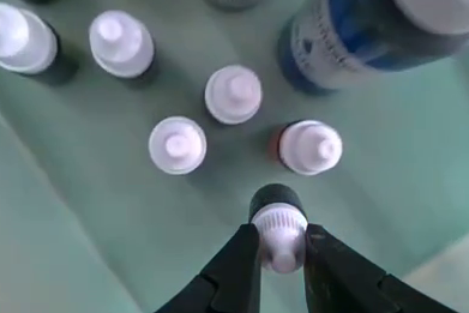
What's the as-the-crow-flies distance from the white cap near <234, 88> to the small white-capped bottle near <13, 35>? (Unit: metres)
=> about 0.065 m
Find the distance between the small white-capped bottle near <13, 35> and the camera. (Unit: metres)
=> about 0.108 m
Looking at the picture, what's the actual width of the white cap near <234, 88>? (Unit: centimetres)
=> about 1.9 cm
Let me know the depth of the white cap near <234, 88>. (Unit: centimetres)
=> about 12.7 cm
